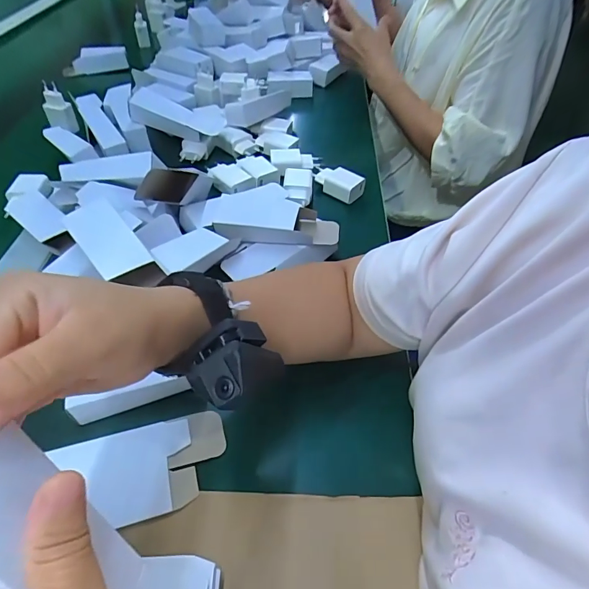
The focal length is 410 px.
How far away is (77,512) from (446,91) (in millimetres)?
734

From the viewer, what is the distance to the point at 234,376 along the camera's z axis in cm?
20.6

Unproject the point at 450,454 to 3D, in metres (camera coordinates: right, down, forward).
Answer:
(0.087, 0.089, 0.231)

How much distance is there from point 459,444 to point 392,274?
12.2cm

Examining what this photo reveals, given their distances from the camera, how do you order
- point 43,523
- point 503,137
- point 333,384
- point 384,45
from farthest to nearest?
point 384,45
point 503,137
point 333,384
point 43,523

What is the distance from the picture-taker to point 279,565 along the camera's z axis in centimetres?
29.1

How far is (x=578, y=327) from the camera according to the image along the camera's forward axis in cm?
18.8

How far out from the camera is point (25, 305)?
0.561 ft

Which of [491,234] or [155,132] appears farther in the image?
[155,132]

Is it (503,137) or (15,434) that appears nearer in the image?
(15,434)

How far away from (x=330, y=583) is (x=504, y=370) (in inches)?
7.62

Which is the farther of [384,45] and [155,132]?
[384,45]

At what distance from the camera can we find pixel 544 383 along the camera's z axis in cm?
19.6

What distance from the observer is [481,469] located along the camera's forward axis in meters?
0.212

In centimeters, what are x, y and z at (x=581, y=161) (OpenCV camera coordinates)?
(14.5, -6.7, 20.9)

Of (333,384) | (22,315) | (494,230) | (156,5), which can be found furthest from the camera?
(156,5)

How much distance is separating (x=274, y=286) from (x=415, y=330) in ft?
0.354

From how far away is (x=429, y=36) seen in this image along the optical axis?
647 mm

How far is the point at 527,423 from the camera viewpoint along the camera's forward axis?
0.650 feet

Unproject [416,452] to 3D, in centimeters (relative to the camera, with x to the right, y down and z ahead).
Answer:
(7.7, 9.9, 25.9)

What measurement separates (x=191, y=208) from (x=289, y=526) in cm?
35.2

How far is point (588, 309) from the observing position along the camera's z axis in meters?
0.186

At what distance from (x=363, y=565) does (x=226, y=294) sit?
21.2 cm
